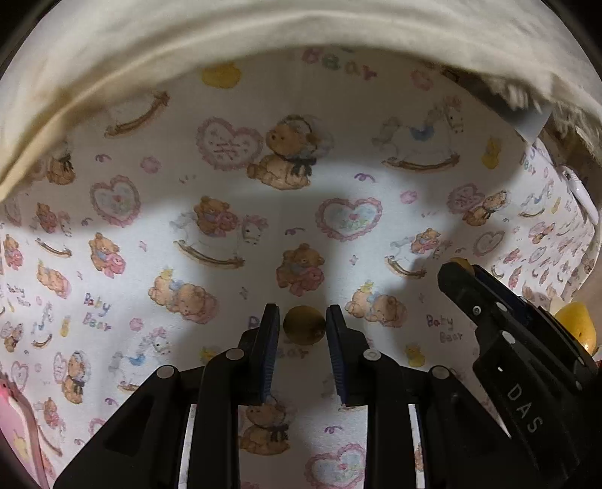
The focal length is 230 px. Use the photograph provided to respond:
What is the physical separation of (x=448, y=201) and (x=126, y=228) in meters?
0.186

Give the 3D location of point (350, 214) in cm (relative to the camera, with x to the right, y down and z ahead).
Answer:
(2.7, -1.9, 11.9)

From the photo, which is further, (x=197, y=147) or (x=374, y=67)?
(x=197, y=147)

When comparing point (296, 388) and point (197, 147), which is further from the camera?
point (296, 388)

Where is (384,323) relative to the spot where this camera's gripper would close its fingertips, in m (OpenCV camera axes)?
(0.059, 0.015, 0.017)

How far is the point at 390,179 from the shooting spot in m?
0.100

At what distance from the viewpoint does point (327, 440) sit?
94mm

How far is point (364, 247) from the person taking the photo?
137 millimetres

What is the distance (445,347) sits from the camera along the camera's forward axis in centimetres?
14.0

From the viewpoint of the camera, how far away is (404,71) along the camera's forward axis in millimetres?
62

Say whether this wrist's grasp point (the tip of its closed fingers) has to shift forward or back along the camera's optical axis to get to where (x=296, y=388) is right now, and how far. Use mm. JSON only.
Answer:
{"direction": "back", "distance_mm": 18}

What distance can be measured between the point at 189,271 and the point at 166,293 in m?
0.023

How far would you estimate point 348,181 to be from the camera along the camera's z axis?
4.02 inches

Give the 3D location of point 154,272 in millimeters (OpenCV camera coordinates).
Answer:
(-91, 14, 124)

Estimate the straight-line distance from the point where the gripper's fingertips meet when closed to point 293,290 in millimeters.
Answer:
16

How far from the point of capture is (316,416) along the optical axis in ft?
0.338

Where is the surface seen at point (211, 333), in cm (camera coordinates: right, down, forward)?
(-5.2, 4.9, 12.4)

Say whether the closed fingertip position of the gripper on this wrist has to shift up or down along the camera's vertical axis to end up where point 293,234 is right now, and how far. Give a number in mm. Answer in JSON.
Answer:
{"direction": "up", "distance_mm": 44}

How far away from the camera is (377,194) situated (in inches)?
4.27

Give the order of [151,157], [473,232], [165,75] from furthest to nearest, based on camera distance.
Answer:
[473,232], [151,157], [165,75]

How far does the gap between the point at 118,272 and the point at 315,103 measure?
151 mm

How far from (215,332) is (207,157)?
96 mm

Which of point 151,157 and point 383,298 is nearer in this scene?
point 151,157

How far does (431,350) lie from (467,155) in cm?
13.1

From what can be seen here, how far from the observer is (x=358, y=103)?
7.2cm

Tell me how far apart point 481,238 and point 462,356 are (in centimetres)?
9.4

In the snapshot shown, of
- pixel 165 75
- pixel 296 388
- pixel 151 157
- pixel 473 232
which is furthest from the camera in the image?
pixel 473 232
